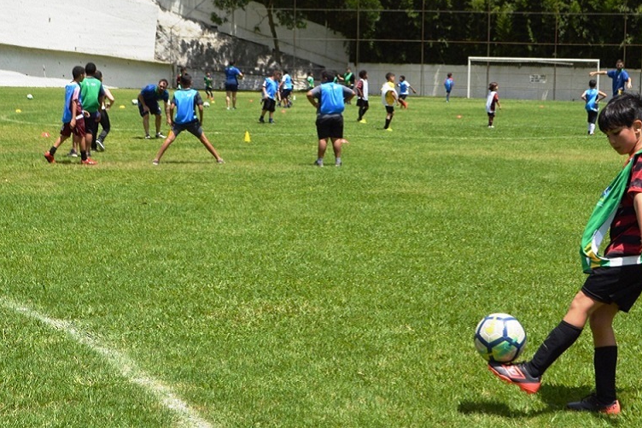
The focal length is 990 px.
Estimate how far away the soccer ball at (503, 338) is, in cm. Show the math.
Endpoints: (473, 338), (526, 338)
Physical span ≈ 27.9 cm
Span in the image = 526 - 473 = 53 px
Depth = focal length * physical span / span in the image = 990 * 27.9 / 53 = 521.2 cm
